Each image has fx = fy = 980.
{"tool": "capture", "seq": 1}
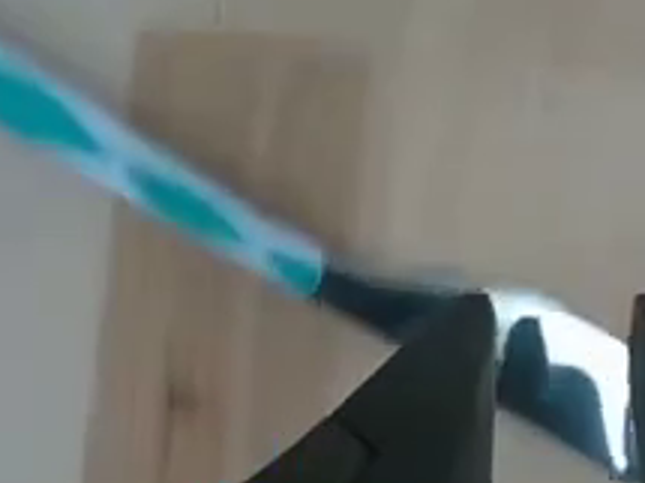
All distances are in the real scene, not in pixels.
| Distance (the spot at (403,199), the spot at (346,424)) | 8.1 centimeters |
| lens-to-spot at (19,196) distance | 16.4 centimeters |
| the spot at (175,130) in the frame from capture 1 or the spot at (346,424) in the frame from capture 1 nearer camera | the spot at (346,424) in the frame from capture 1 |
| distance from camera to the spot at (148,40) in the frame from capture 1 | 15.8 centimeters |
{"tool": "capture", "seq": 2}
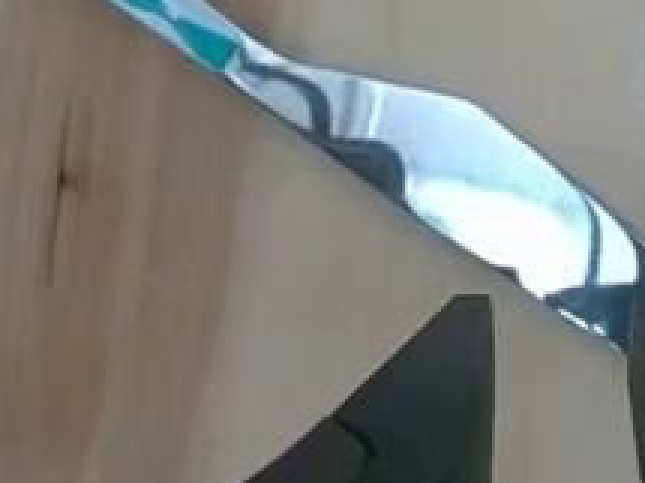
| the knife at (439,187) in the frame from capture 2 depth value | 14.2 centimeters |
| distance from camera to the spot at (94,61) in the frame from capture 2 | 14.3 centimeters |
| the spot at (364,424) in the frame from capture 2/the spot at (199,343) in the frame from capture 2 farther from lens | the spot at (199,343) in the frame from capture 2 |
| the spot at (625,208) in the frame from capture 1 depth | 14.7 centimeters |
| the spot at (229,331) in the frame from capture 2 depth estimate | 14.9 centimeters |
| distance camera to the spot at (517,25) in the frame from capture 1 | 14.7 centimeters |
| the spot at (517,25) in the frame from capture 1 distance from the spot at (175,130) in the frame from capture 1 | 5.6 centimeters |
